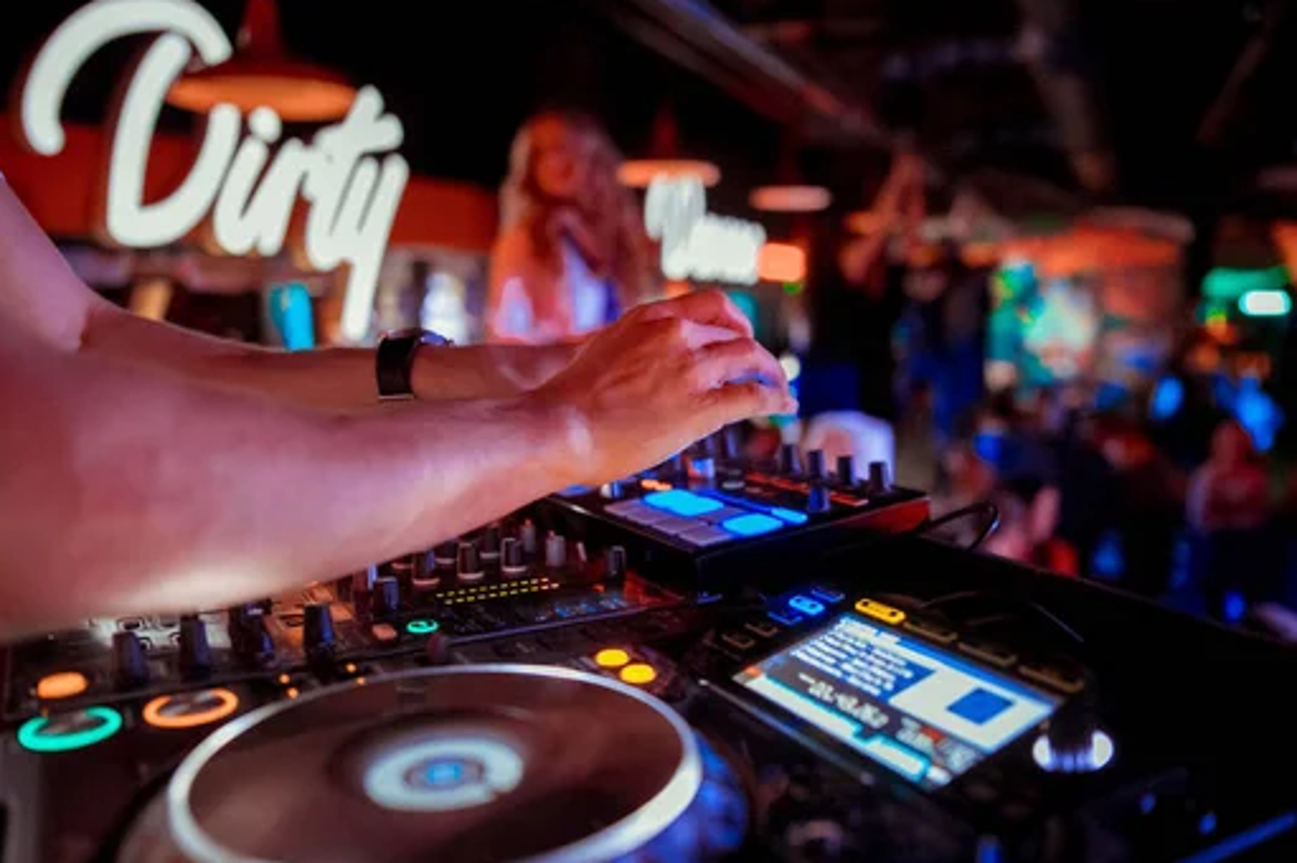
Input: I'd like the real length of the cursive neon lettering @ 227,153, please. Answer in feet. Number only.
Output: 3.0
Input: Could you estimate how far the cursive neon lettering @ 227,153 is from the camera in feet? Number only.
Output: 10.1
